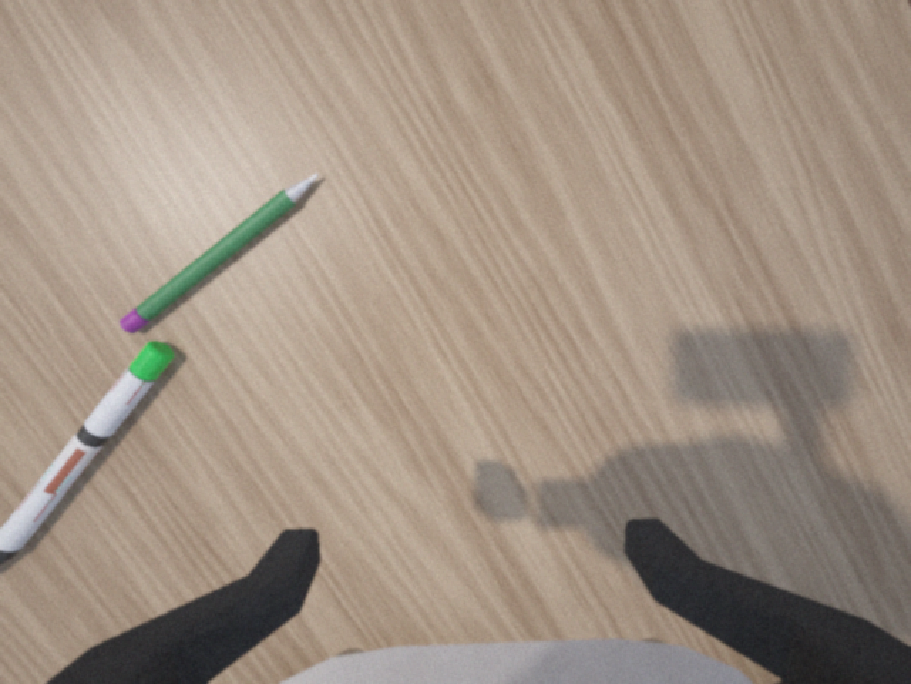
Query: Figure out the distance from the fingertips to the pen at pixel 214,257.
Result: 0.141 meters
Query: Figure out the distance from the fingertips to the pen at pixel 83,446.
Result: 0.168 meters
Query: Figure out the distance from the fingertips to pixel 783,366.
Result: 0.159 meters
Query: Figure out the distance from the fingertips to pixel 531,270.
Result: 0.111 meters
